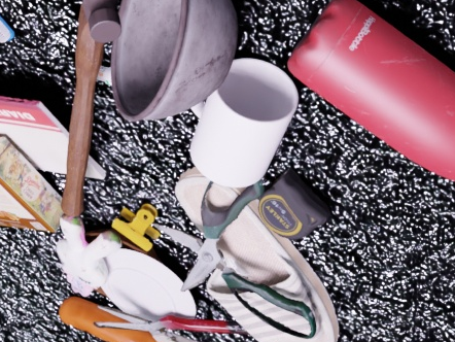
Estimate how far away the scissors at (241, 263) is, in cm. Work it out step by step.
Opposite edges: (287, 175), (288, 341)
Real size across the view ≈ 18.1 cm
Size in the image = √((288 − 287)² + (341 − 175)²) = 166 px
Focal length ≈ 940 px
Distance = focal length × real size ÷ size in the image = 940 × 18.1 ÷ 166 = 102.5 cm
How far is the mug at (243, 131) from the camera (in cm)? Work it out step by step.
Opposite edges: (271, 63), (212, 182)
Real size across the view ≈ 11.8 cm
Size in the image = √((271 − 212)² + (182 − 63)²) = 133 px
Distance = focal length × real size ÷ size in the image = 940 × 11.8 ÷ 133 = 83.4 cm
